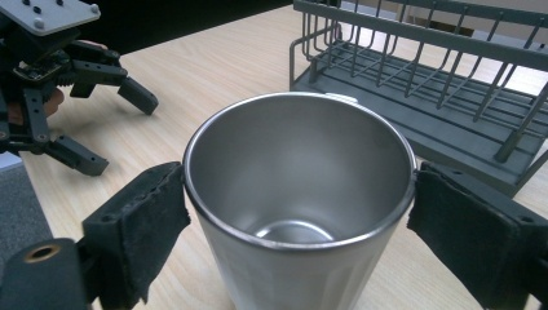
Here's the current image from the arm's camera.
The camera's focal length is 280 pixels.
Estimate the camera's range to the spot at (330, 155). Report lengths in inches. 5.6 in
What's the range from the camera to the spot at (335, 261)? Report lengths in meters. 0.069 m
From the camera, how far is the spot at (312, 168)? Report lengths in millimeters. 158 mm
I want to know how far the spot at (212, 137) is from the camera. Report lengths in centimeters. 11.0 cm
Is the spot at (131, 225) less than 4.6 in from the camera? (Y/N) Y
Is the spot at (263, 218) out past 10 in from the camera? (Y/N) N
